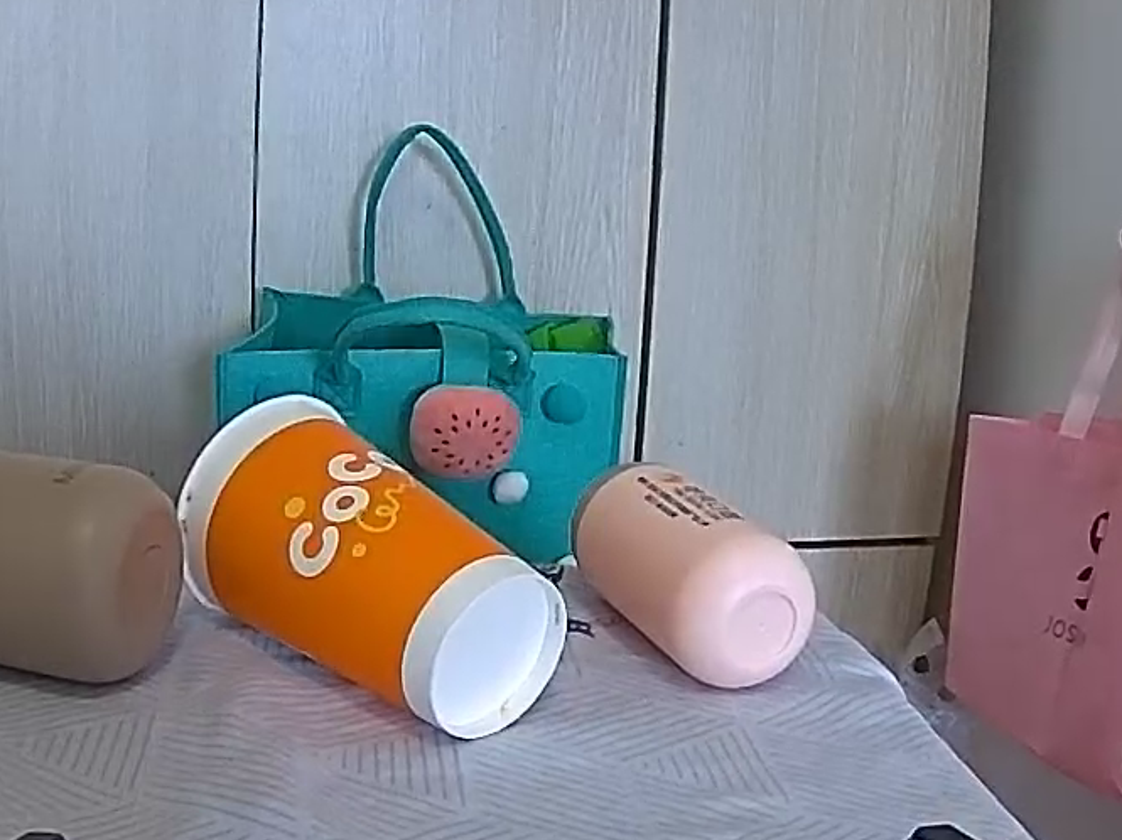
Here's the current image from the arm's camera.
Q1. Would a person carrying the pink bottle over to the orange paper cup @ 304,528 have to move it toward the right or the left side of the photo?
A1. left

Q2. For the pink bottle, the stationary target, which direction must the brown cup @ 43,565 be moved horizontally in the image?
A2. right

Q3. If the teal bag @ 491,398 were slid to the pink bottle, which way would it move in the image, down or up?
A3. down

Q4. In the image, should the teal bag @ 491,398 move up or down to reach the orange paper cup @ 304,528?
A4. down

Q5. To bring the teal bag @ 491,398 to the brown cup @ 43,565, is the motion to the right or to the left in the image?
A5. left

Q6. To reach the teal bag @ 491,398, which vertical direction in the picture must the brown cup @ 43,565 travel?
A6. up

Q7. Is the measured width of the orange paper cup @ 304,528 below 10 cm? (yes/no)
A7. yes

